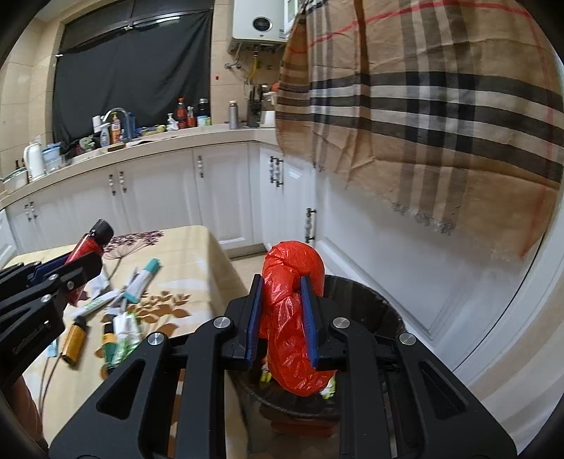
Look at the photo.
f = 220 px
Of the pair the spot at pixel (294, 277) and the spot at pixel (229, 244), the one farther out is the spot at pixel (229, 244).
The distance between the lens and the spot at pixel (410, 330) is 34.0 centimeters.
The camera depth at the spot at pixel (420, 297) is 32.1 centimeters.
Of the spot at pixel (264, 370) and the spot at pixel (135, 216), the one farther from the camera is the spot at pixel (135, 216).
The spot at pixel (406, 274) lies at roughly 35.3 centimeters from the camera.
Between the spot at pixel (135, 216) and the spot at pixel (229, 244), the distance is 60.0 centimeters.
